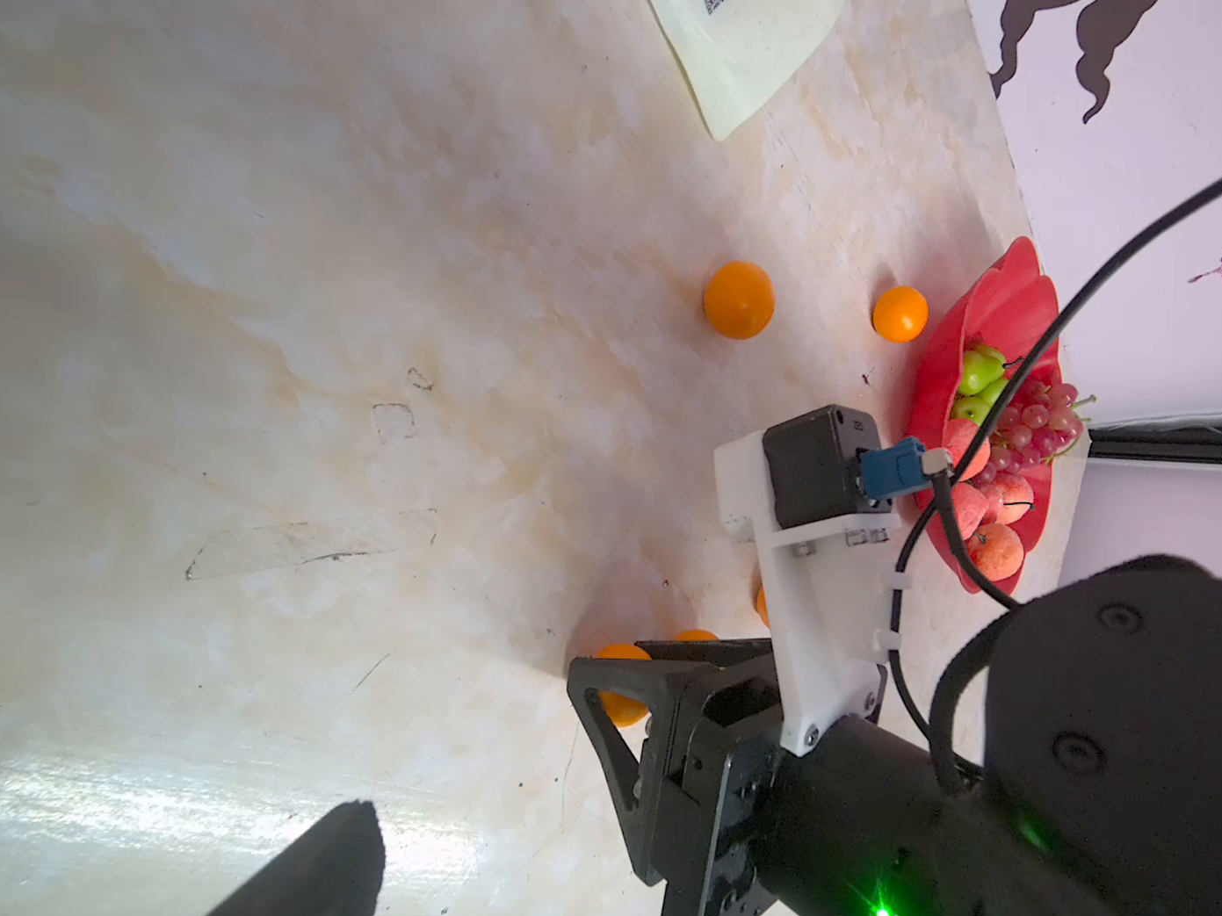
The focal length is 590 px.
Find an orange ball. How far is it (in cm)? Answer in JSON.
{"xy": [741, 287], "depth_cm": 26.5}
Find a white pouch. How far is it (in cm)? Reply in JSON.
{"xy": [741, 41], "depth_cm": 26.2}
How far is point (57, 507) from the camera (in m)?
0.14
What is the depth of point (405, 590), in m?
0.20
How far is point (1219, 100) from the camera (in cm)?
48.2
